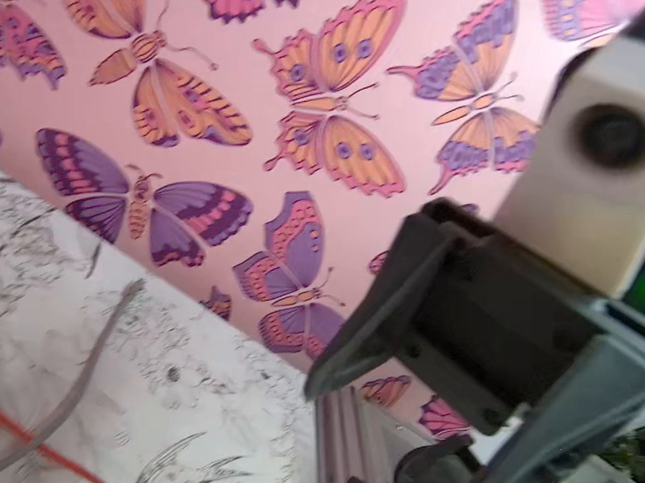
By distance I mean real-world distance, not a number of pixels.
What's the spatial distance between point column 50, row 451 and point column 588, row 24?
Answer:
0.732 m.
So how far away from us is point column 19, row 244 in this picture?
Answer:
0.485 m.
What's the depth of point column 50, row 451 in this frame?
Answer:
0.319 m.
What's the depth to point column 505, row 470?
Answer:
0.133 m.
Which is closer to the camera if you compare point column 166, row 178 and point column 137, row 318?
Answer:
Point column 137, row 318.
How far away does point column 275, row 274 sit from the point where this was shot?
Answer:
0.687 m.
